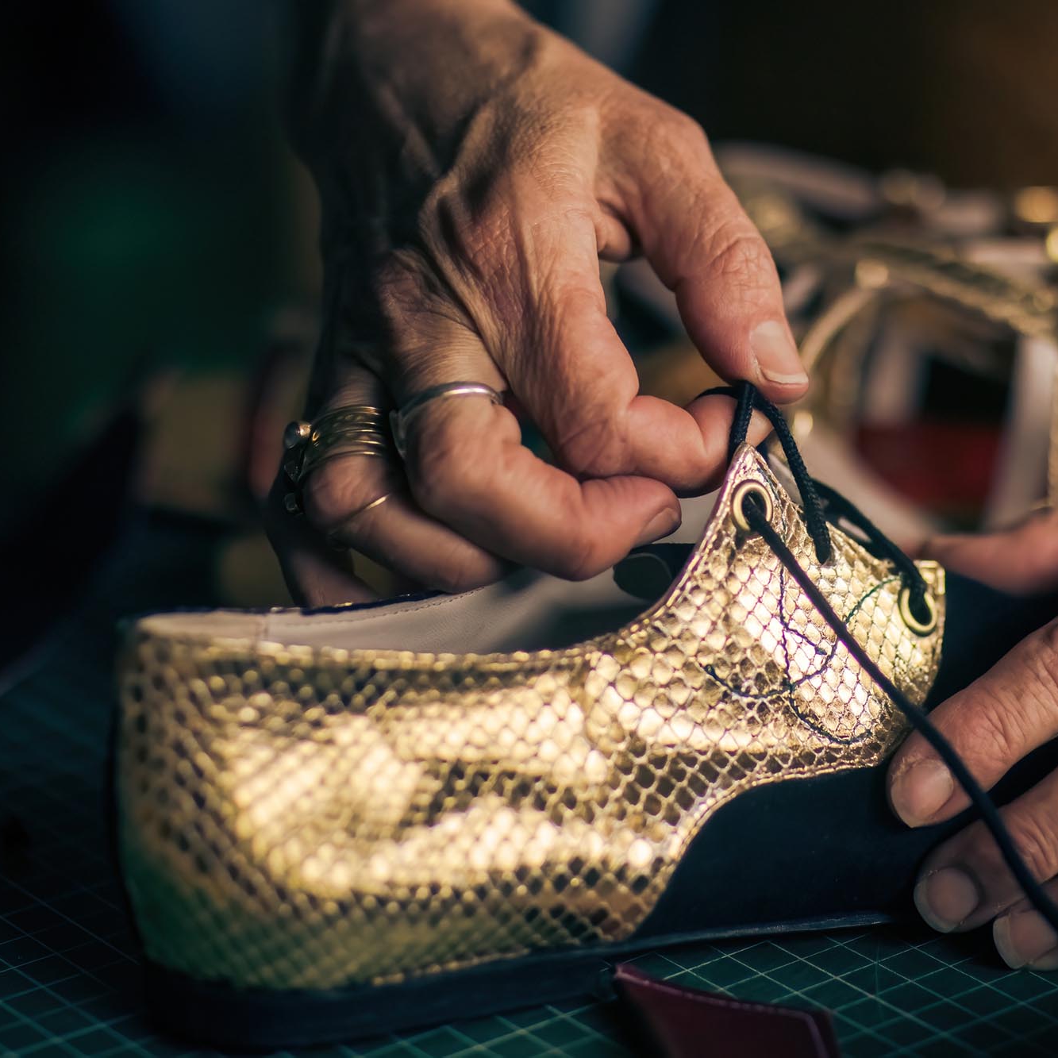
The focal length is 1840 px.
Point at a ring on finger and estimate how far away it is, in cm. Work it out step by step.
Location: (435, 394)
Edge pixels: (390, 426), (492, 386)
Size in the image = sqrt((492 - 390)^2 + (426 - 386)^2) = 110 px
Real size: about 2.1 cm
Distance = focal length * real size / size in the image = 1840 * 2.1 / 110 = 35.1 cm
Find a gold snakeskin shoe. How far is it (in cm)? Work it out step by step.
Location: (535, 777)
Edge pixels: (130, 880), (1035, 626)
Size in the image = sqrt((1035 - 130)^2 + (880 - 626)^2) = 940 px
Real size: about 17.5 cm
Distance = focal length * real size / size in the image = 1840 * 17.5 / 940 = 34.3 cm
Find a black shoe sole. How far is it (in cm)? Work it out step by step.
Location: (409, 998)
Edge pixels: (155, 1023), (879, 921)
Size in the image = sqrt((879 - 155)^2 + (1023 - 921)^2) = 731 px
Real size: about 13.3 cm
Distance = focal length * real size / size in the image = 1840 * 13.3 / 731 = 33.5 cm
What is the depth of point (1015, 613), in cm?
40.6
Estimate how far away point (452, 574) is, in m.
0.37
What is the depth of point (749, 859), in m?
0.36
